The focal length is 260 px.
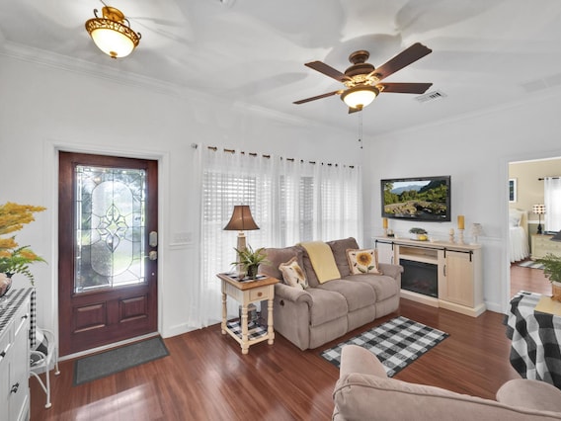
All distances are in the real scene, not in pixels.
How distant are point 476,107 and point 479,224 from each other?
1.69 metres

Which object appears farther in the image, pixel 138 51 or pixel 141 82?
pixel 141 82

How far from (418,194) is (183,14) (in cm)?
422

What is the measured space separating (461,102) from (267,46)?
2.88m

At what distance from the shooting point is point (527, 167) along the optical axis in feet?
22.6

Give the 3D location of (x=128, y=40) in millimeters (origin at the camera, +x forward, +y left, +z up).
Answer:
(1786, 1055, 1184)

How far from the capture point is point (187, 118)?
317cm

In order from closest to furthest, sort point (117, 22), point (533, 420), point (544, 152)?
1. point (533, 420)
2. point (117, 22)
3. point (544, 152)

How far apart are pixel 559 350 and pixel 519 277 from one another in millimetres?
4824

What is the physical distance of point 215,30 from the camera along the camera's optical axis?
2079 mm

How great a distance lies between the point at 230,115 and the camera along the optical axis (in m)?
3.52

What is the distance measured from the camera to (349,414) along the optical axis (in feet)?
2.40

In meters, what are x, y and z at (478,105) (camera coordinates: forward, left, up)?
(3.69, -2.76, 1.47)

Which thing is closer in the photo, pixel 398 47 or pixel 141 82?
pixel 398 47

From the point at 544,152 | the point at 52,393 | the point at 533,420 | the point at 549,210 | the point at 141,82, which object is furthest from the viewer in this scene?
the point at 549,210

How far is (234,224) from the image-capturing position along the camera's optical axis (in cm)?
293

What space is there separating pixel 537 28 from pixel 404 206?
9.63 ft

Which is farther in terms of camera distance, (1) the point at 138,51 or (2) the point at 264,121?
(2) the point at 264,121

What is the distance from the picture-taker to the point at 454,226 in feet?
14.0

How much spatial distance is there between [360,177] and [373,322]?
2.64 metres

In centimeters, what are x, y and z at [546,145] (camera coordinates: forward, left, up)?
(342, -342, 83)

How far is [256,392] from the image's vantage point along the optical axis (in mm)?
2136

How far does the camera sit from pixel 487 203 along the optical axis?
3.89 m
